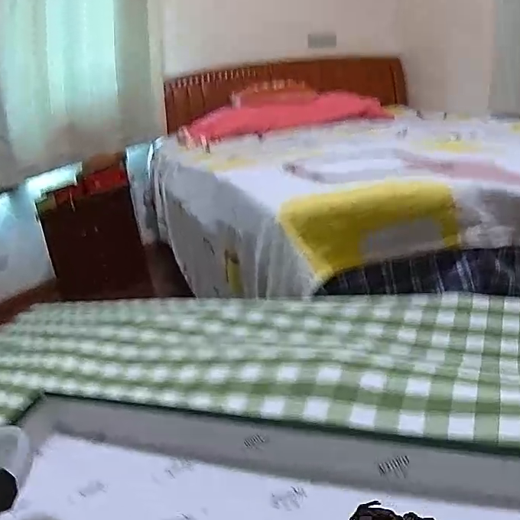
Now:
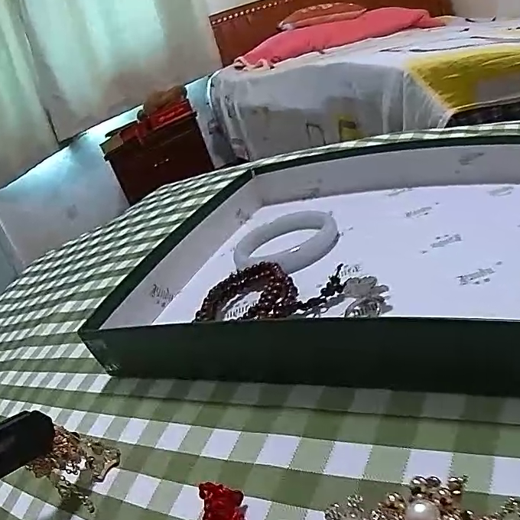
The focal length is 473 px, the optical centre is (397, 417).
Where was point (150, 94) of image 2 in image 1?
[92, 154]
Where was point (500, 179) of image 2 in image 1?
[295, 472]
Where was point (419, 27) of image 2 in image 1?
[366, 117]
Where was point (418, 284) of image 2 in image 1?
out of view
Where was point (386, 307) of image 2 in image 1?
out of view
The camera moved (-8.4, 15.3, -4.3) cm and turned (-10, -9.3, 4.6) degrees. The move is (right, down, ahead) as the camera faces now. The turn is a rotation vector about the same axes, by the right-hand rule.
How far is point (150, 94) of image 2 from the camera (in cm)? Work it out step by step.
In image 1: (92, 154)
Lens distortion: too large to triangulate
Depth by eye ≈ 166.6 cm
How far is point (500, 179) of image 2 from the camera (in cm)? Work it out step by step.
In image 1: (295, 472)
Lens distortion: too large to triangulate
Depth by eye ≈ 29.2 cm
